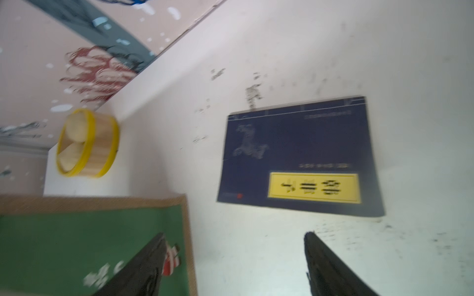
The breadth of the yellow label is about 2.9 cm.
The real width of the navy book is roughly 12.9 cm.
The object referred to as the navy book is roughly 18.4 cm long.
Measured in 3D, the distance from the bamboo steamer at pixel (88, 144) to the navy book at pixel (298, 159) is 44.4 cm.
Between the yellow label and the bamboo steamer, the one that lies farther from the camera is the bamboo steamer.
